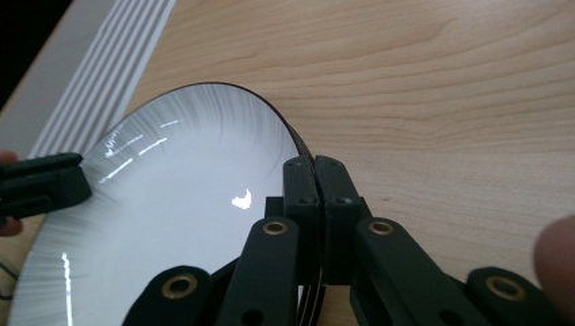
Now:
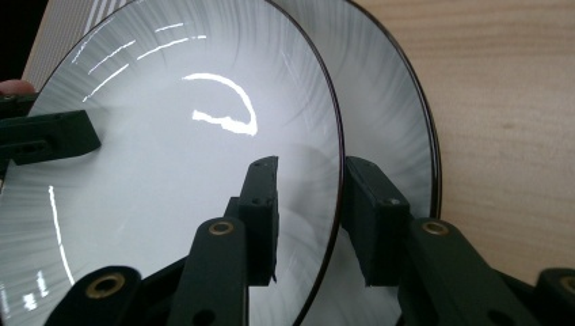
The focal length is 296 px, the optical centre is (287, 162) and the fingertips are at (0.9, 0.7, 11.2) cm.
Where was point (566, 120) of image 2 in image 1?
[419, 196]
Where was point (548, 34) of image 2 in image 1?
[407, 136]
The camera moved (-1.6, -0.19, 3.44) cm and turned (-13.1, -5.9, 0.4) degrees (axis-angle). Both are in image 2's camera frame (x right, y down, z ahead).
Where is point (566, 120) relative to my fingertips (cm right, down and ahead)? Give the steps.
In image 1: (419, 196)
Lens distortion: small
Without the rotation = (419, 196) rotated by (13.1, 5.9, -0.4) degrees = (458, 127)
Disparity in x = 458 − 566 = -108 px
Pixels from centre = 458 − 287 = 171 px
Depth = (focal length × move right − pixels from centre × move ahead) ÷ disparity = (296 × (-1.6) − 171 × 3.44) ÷ (-108) = (-473.6 − 588.24) ÷ (-108) = -1061.84 ÷ (-108) = 9.8 cm
Right of the camera = (x − centre x) × depth ÷ focal length = (566 − 287) × 9.8 ÷ 296 = 9.2 cm
Down from the camera = (y − centre y) × depth ÷ focal length = (120 − 162) × 9.8 ÷ 296 = -1.4 cm
From the fingertips = (right, down, depth) − fingertips = (9.2, -1.4, 9.8) − (0.9, 0.7, 11.2) = (8.3, -2.1, -1.4) cm
If I closed now, would that point be between the fingertips? no
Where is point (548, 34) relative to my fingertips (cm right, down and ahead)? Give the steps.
In image 1: (407, 136)
Lens distortion: small
Without the rotation = (407, 136) rotated by (13.1, 5.9, -0.4) degrees = (451, 61)
Disparity in x = 451 − 548 = -97 px
Pixels from centre = 451 − 287 = 164 px
Depth = (focal length × move right − pixels from centre × move ahead) ÷ disparity = (296 × (-1.6) − 164 × 3.44) ÷ (-97) = (-473.6 − 564.16) ÷ (-97) = -1037.76 ÷ (-97) = 10.7 cm
Right of the camera = (x − centre x) × depth ÷ focal length = (548 − 287) × 10.7 ÷ 296 = 9.4 cm
Down from the camera = (y − centre y) × depth ÷ focal length = (34 − 162) × 10.7 ÷ 296 = -4.6 cm
From the fingertips = (right, down, depth) − fingertips = (9.4, -4.6, 10.7) − (0.9, 0.7, 11.2) = (8.5, -5.3, -0.5) cm
If I closed now, would that point be between the fingertips? no
